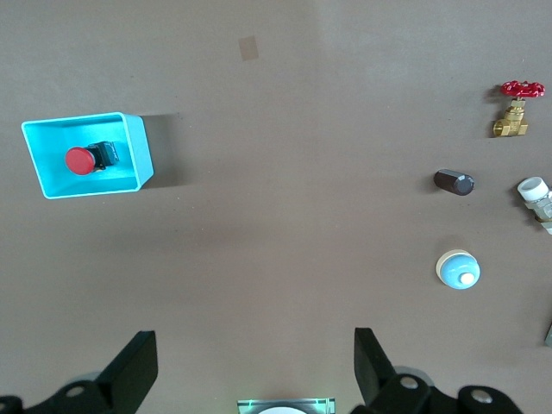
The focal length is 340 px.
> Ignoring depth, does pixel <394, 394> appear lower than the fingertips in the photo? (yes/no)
yes
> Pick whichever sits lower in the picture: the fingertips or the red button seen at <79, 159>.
the fingertips
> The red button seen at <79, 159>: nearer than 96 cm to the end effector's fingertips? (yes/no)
yes
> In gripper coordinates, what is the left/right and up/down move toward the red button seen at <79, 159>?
left 25.9 cm; up 10.6 cm
